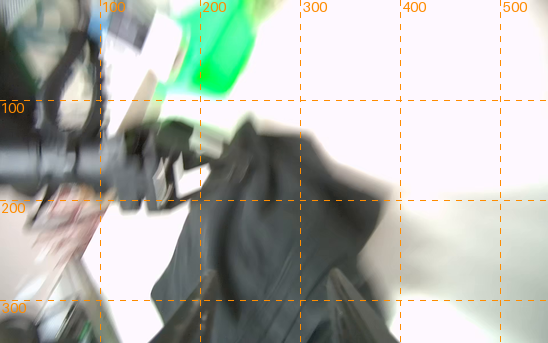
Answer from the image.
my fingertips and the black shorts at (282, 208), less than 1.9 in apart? no
